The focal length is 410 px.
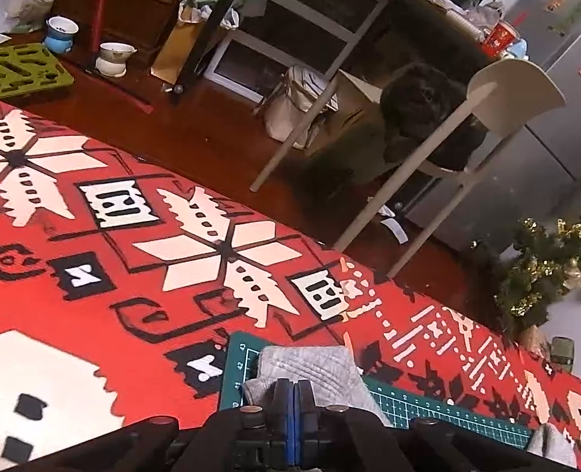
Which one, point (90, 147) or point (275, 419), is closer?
point (275, 419)

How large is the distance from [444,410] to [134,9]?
1.458 meters

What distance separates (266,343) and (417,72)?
2.375ft

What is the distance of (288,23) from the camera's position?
144.4cm

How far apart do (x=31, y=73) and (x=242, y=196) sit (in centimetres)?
73.9

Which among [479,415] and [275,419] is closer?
[275,419]

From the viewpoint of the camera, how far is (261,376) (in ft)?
0.538

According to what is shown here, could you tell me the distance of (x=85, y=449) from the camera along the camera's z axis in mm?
71

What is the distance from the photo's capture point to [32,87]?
89.9 cm

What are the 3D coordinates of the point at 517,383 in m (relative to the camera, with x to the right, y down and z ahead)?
(0.204, 0.124, 0.308)

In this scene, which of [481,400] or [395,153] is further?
[395,153]

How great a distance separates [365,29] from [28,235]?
61.77 inches

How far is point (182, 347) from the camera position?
0.167 m

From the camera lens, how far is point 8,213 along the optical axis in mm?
161

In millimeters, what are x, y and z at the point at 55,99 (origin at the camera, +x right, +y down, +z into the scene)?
(-672, -417, 1004)

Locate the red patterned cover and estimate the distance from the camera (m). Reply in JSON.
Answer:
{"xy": [17, 252], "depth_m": 0.152}

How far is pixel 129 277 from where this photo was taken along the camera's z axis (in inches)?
6.98

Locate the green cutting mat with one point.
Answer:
(452, 414)

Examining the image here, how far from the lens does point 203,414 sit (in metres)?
0.151
